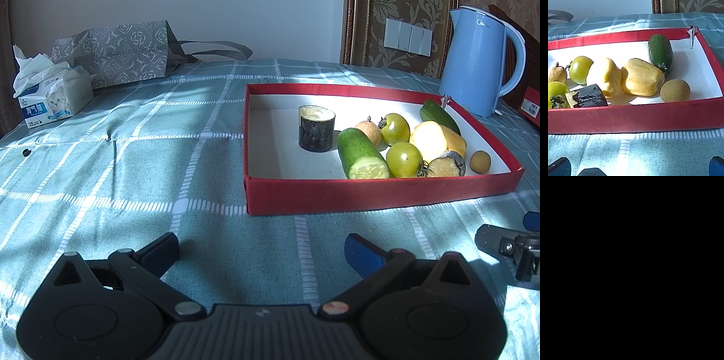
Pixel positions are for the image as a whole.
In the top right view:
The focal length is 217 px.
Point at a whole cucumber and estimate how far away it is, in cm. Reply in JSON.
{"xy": [660, 53], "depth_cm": 25.8}
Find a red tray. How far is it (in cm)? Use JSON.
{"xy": [596, 119], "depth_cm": 18.0}
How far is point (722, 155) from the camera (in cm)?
16.4
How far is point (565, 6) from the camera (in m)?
0.692
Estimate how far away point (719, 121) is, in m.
0.182
